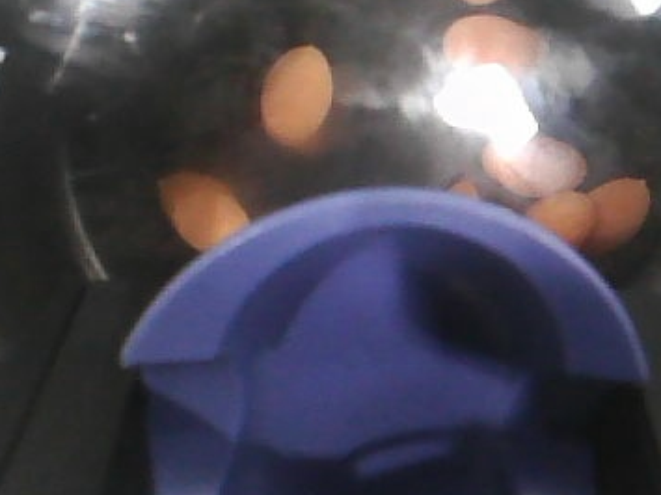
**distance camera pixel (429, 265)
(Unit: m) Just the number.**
0.079

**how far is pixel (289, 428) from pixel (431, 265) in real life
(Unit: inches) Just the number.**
1.1

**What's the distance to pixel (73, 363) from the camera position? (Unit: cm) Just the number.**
9.4

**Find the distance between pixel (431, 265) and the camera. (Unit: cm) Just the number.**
7.9

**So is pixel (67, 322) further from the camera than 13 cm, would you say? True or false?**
False.

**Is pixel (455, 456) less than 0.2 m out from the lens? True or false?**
True.

